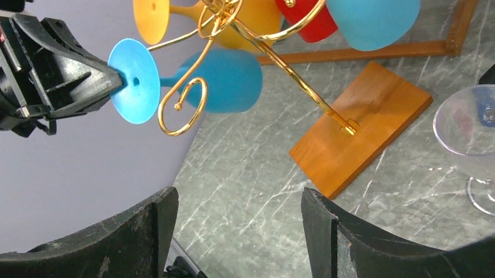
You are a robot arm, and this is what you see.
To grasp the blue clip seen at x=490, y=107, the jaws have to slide right.
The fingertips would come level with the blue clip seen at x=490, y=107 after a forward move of 7.7 cm.
